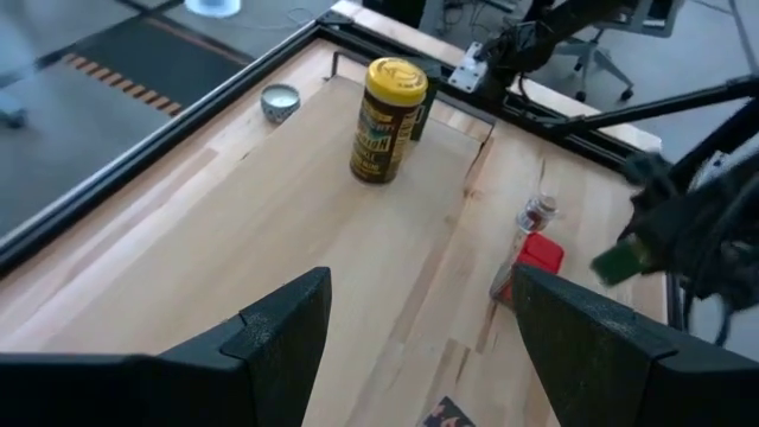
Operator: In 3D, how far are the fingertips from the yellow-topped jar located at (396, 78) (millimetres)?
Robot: 230
